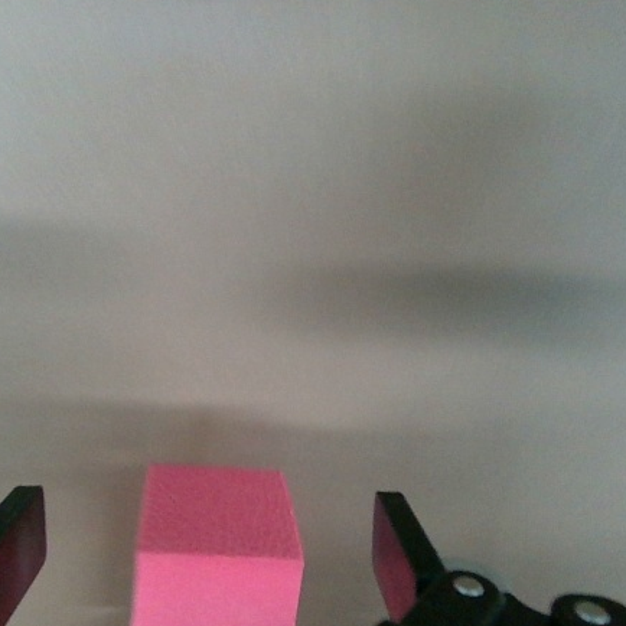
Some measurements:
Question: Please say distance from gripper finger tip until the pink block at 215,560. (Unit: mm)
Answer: 19 millimetres

